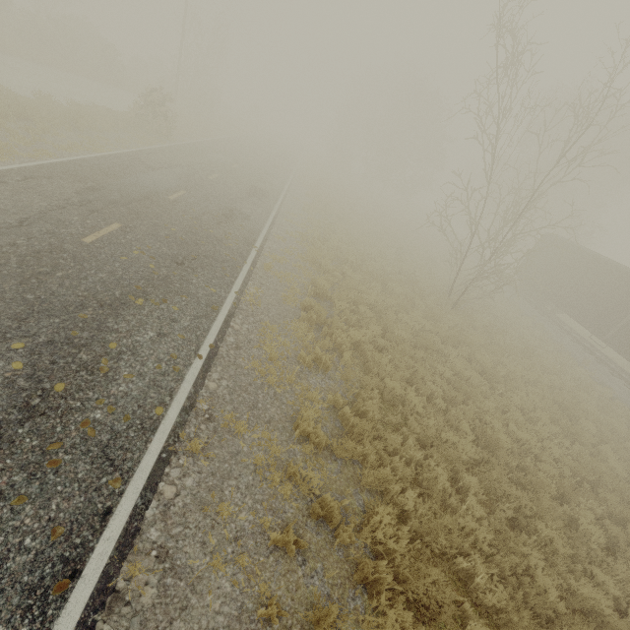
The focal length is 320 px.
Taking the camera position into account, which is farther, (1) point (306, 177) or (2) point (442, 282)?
(1) point (306, 177)

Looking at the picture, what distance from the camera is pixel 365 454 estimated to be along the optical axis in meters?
6.09

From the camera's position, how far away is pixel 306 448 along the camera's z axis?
5711 millimetres

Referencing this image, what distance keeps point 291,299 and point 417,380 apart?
14.8 feet

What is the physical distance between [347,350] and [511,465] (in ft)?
16.1

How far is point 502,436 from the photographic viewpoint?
7.92m

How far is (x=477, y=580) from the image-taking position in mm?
4973

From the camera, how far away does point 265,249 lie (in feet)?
40.9

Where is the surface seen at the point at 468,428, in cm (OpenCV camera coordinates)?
(384, 285, 789)

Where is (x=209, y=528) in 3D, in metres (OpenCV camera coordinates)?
(-1.40, 2.82, 4.17)

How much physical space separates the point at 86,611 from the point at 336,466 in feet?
12.4

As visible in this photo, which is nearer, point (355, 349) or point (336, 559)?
point (336, 559)

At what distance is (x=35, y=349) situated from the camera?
486 centimetres

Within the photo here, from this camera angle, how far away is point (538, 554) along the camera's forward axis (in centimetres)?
582

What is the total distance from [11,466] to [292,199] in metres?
20.5

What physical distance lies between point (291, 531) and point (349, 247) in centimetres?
1383

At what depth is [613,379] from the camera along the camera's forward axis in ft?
55.2

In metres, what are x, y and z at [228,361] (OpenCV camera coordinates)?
(-1.84, 1.00, 6.71)

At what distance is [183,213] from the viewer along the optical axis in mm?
11367

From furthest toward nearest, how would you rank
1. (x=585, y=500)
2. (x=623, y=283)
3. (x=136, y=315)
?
(x=623, y=283), (x=585, y=500), (x=136, y=315)

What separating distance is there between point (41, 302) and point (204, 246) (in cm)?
502

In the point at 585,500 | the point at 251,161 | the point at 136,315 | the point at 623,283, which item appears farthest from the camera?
the point at 251,161

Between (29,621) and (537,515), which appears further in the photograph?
(537,515)
